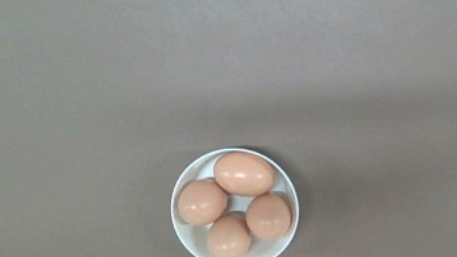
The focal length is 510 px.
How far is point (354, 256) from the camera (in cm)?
53.0
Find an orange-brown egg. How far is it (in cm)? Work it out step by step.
Location: (266, 216)
Opposite edges: (246, 216), (291, 216)
Apparent size = 291 - 246 = 45 px
Real size ≈ 4.2 cm
Depth = focal length · real size / apparent size = 510 · 4.2 / 45 = 47.6 cm
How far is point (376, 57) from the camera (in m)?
0.49
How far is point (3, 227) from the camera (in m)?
0.53
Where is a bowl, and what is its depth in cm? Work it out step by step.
Location: (264, 252)
Opposite edges: (171, 209), (298, 209)
Apparent size = 298 - 171 = 127 px
Real size ≈ 11.9 cm
Depth = focal length · real size / apparent size = 510 · 11.9 / 127 = 47.8 cm
